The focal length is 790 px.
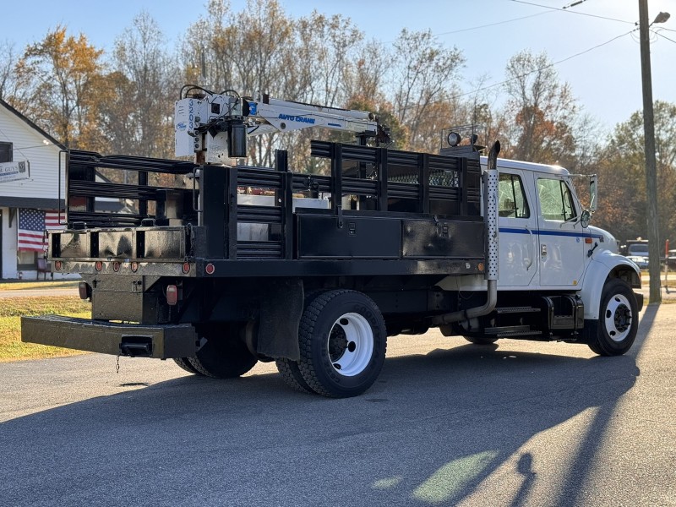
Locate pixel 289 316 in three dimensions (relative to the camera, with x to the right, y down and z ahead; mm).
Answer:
(-463, 599, 7492)

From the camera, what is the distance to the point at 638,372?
9.28 metres

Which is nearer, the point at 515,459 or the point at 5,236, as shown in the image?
the point at 515,459

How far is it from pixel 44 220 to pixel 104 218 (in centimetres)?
2449

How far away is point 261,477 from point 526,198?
6.04m

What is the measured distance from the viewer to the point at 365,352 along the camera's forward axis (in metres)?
7.94

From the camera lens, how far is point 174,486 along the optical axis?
4832mm

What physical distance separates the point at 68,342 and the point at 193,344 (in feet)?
4.28

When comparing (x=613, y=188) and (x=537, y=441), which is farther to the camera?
(x=613, y=188)

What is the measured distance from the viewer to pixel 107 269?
738 cm

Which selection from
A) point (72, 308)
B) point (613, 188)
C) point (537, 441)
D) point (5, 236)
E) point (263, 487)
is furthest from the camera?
point (613, 188)

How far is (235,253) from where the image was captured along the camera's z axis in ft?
22.4

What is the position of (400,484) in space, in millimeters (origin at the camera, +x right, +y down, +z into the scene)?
(393, 1443, 4914)

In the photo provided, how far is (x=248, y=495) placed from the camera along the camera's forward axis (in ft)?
15.3

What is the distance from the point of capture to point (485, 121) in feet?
142

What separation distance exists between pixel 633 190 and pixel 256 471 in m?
66.6

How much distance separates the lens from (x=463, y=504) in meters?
4.56

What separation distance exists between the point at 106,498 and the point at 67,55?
41957 millimetres

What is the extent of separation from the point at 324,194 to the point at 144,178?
6.71 feet

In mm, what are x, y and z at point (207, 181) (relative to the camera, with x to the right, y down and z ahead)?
(-1115, -617, 6719)

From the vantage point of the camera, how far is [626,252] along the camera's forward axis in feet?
168

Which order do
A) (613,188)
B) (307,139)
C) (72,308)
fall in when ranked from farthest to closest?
(613,188) → (307,139) → (72,308)

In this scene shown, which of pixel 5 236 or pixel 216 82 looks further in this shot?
pixel 216 82
